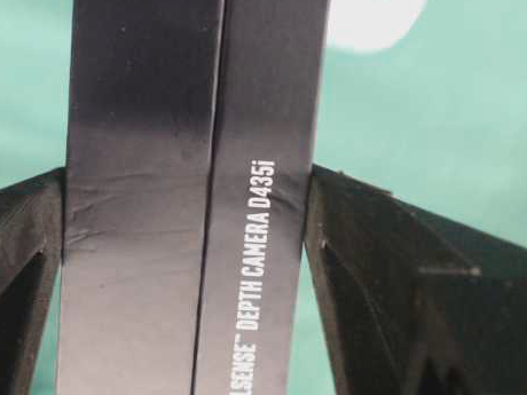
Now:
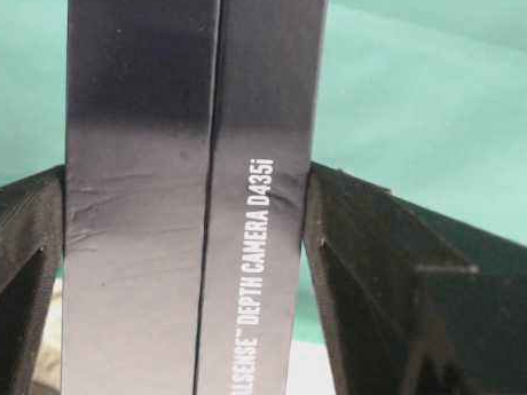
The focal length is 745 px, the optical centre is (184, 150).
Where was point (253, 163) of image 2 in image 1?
moved
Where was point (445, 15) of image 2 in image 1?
hidden
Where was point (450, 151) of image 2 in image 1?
hidden
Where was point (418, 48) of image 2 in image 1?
hidden
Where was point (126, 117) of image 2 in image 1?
moved
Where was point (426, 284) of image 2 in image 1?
on the gripper
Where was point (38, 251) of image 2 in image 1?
on the gripper
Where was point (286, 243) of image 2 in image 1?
moved
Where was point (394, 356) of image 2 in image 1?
on the gripper
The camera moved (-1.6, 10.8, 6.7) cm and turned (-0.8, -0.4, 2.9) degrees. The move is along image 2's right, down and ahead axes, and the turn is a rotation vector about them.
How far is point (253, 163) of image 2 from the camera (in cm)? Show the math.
Same point in image 1: it moved, so can't triangulate
Depth ≈ 14.5 cm
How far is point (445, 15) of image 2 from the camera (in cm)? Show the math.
Same point in image 1: hidden, so can't triangulate
Depth ≈ 45.6 cm
